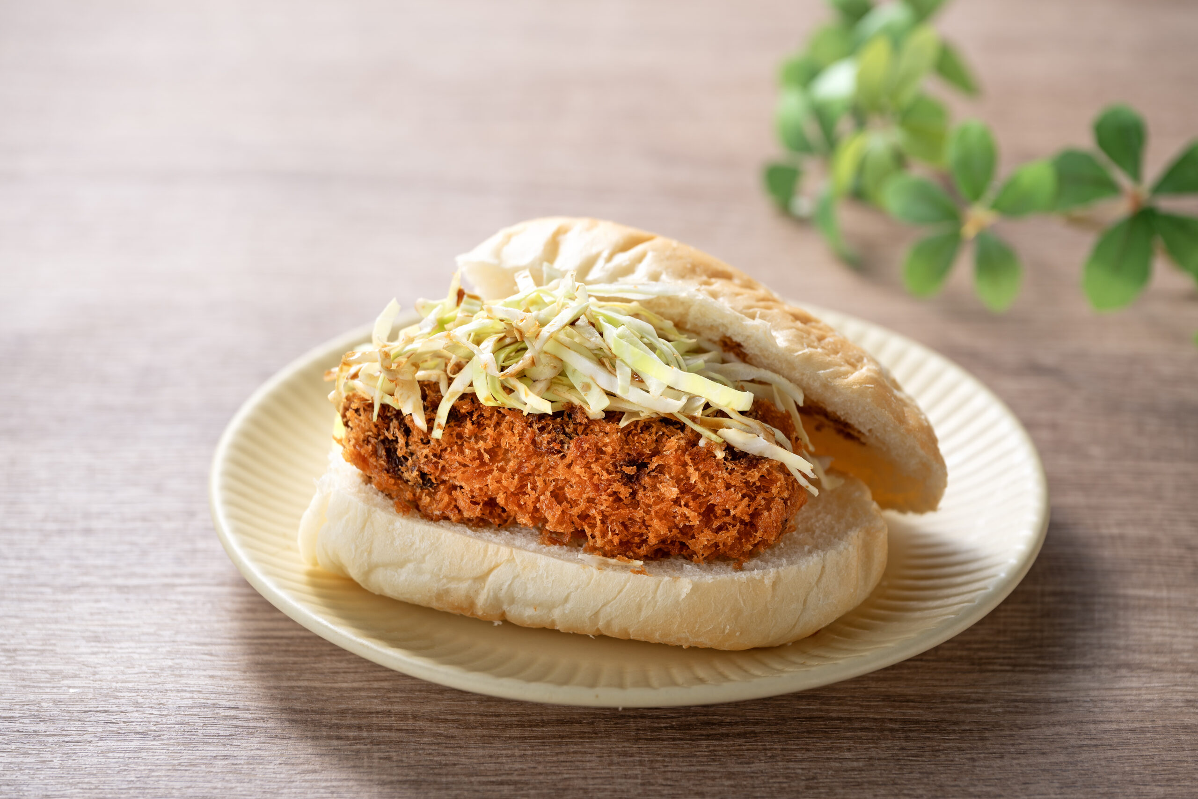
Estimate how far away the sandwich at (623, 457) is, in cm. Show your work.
Opposite edges: (321, 477), (948, 477)
Actual size ≈ 15.0 cm
Size in the image = 948 − 321 = 627 px
Focal length ≈ 3980 px
Depth = focal length × actual size ÷ size in the image = 3980 × 15.0 ÷ 627 = 95.2 cm
